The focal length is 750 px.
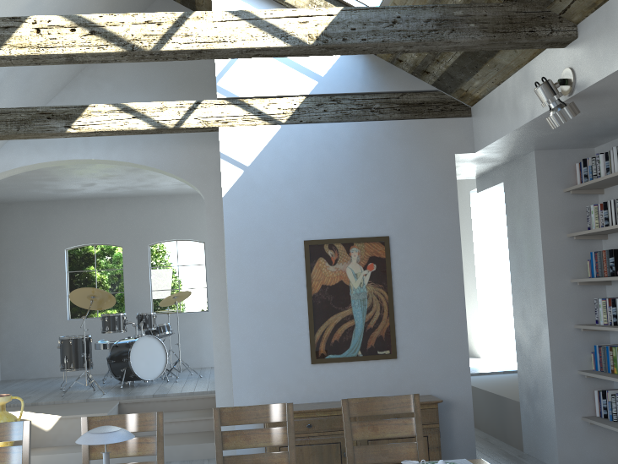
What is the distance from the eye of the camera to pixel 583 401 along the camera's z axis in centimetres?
653

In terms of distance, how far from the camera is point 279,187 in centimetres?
640

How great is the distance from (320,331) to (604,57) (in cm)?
310

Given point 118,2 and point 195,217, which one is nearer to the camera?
point 118,2

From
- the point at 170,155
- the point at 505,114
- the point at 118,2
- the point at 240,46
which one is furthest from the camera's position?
the point at 170,155

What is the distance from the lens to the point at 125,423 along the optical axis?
4.21 m

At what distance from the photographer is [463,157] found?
681cm

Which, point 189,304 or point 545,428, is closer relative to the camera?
point 545,428

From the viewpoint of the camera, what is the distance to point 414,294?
6.45 metres

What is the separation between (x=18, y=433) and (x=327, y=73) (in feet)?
12.8

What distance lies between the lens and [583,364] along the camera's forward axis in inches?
258

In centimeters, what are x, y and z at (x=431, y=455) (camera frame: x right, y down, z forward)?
(99, 179, 600)

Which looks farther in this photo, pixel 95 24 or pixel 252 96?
pixel 252 96

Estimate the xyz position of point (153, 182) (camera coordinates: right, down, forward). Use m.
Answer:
(-2.36, -0.74, 11.28)

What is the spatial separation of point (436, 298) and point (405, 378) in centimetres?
73

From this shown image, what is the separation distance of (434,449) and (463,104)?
296cm

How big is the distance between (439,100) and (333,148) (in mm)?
1042

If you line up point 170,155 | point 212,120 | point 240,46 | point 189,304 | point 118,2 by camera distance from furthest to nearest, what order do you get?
point 189,304
point 170,155
point 118,2
point 212,120
point 240,46

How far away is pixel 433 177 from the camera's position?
21.5 feet

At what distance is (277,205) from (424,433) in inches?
87.8

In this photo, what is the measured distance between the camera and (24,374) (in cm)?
1213

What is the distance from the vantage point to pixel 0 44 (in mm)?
4300

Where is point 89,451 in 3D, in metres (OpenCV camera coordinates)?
(-1.23, 1.23, 4.12)
